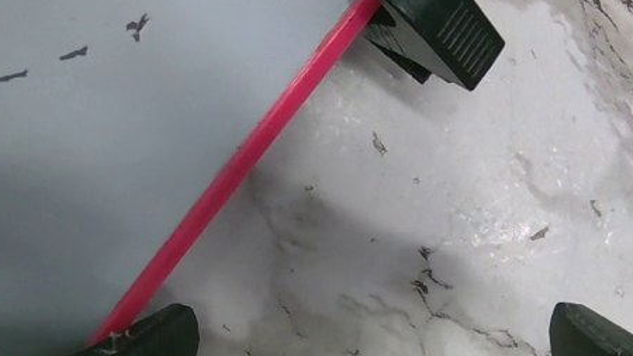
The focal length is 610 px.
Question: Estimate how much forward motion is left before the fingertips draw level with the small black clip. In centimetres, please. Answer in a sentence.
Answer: The small black clip is 2.5 centimetres ahead.

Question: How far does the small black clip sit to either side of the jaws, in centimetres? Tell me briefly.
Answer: Approximately 1.2 centimetres to the right.

